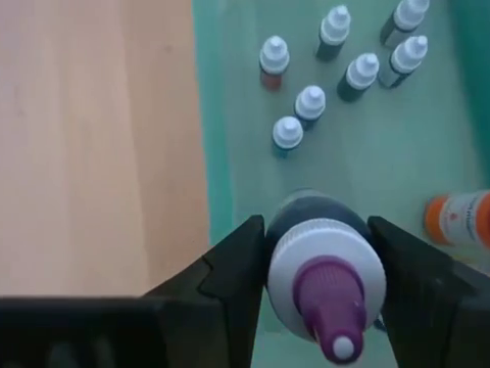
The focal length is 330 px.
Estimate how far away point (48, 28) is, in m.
0.223
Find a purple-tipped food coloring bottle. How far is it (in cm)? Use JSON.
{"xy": [319, 276], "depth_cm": 6.7}
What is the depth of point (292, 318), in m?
0.073
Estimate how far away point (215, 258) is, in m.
0.075
